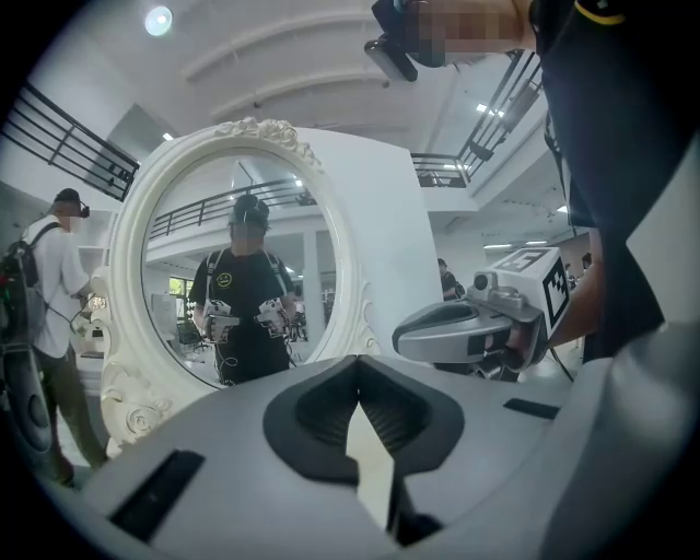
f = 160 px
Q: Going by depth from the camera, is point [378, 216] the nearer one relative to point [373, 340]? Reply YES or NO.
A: NO
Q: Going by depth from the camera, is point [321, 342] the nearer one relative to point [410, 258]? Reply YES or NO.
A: YES
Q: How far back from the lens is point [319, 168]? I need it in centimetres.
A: approx. 45.8 cm
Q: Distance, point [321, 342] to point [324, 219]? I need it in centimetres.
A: approx. 37.7 cm
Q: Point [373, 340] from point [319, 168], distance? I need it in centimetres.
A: approx. 56.6 cm
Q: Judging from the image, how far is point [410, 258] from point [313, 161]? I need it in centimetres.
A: approx. 65.3 cm
